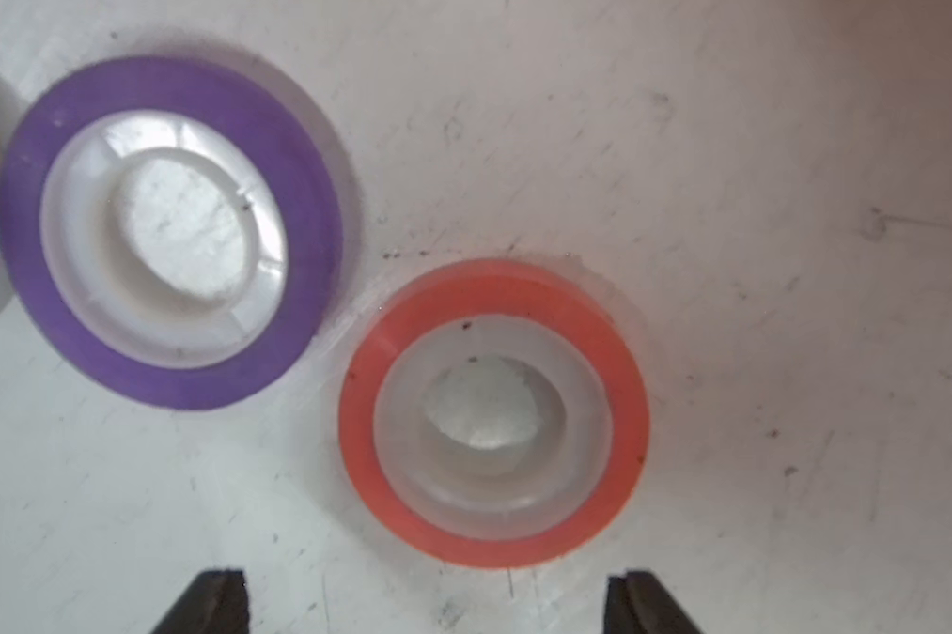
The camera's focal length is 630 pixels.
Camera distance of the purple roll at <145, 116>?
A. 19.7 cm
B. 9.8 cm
B
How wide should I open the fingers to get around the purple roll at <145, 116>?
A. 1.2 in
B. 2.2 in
B
